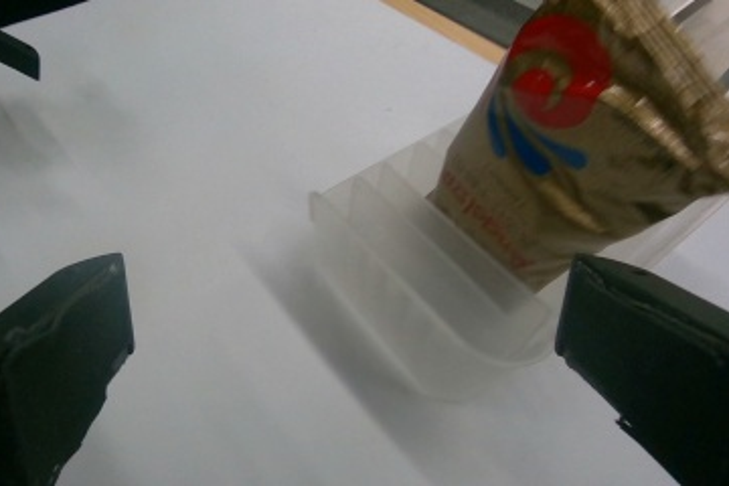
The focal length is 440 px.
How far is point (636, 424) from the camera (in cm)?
7.1
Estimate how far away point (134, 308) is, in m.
0.285
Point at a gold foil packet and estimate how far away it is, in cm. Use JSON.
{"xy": [594, 146], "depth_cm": 15.2}
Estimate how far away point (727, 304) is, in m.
0.292
